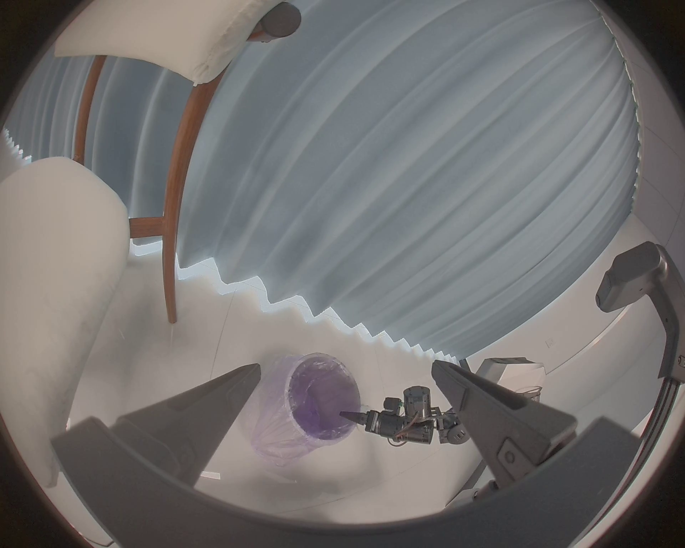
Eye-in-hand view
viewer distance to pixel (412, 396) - 0.33 m
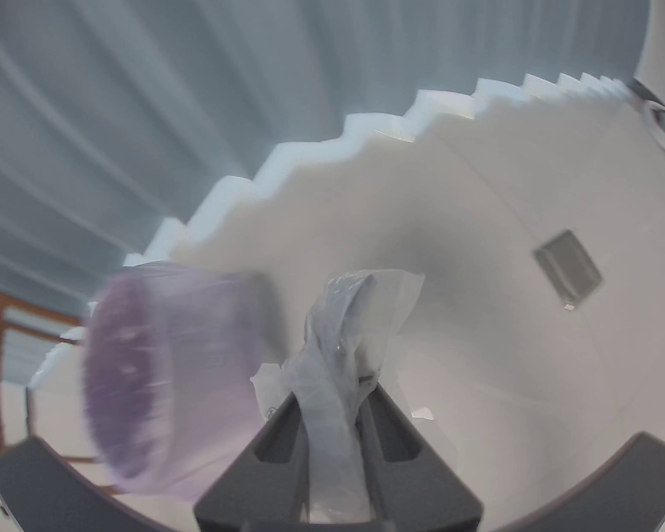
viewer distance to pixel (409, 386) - 0.28 m
